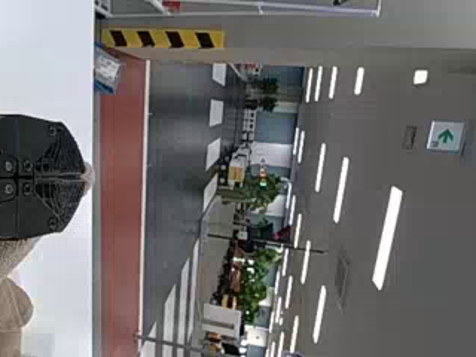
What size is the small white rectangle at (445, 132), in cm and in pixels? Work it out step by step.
Real size ≈ 22.5 cm
Edges: (444, 150), (446, 122)
Size in the image = √((446 - 444)² + (150 - 122)²) = 28 px
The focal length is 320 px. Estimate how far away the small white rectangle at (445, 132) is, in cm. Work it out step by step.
Depth = focal length · real size / size in the image = 320 · 22.5 / 28 = 257.1 cm
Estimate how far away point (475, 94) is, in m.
2.517
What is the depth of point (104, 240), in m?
2.552
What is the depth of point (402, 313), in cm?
328.6
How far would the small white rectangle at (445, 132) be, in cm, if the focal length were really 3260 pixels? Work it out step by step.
Depth = focal length · real size / size in the image = 3260 · 22.5 / 28 = 2619.6 cm
